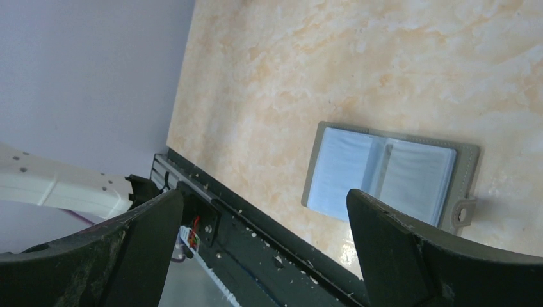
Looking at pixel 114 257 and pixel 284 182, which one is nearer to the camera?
pixel 114 257

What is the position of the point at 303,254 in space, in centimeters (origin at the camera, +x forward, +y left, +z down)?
(35.7, -4.1, 12.9)

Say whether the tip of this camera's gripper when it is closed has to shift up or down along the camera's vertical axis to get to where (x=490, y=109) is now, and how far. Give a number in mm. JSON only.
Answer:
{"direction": "up", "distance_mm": 57}

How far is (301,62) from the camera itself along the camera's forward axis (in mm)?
390

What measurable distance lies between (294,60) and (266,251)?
0.282 m

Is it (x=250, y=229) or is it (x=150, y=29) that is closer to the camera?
(x=250, y=229)

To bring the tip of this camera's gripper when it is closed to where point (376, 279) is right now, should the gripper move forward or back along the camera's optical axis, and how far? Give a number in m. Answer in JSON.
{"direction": "back", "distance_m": 0.041}

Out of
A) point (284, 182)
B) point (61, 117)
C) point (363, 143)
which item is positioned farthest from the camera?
point (61, 117)

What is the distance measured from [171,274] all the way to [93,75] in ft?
1.647

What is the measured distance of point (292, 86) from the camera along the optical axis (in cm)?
39.9

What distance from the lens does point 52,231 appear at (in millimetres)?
686

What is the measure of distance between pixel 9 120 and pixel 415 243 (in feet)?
2.594

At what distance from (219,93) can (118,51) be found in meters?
0.323

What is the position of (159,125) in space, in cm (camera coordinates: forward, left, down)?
(78.3, 31.8, -8.6)

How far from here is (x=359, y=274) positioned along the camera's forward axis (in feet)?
0.957

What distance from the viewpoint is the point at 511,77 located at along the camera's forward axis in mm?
213

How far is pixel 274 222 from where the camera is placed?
40.6 centimetres

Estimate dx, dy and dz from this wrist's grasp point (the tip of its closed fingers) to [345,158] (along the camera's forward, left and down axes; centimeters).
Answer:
(14.7, -8.3, -1.7)

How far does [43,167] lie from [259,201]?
30.1cm

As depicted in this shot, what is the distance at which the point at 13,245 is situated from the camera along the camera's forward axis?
0.645 m

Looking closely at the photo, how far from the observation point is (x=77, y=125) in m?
0.662

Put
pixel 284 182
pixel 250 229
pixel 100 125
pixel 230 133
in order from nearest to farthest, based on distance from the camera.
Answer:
pixel 284 182
pixel 250 229
pixel 230 133
pixel 100 125

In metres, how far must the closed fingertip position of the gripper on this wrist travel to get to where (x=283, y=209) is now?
0.245

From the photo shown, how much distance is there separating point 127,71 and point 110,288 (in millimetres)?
739

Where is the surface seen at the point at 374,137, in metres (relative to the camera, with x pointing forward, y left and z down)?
(0.281, -0.105, -0.018)

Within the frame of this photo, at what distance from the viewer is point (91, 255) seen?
0.233 ft

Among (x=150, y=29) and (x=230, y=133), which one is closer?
(x=230, y=133)
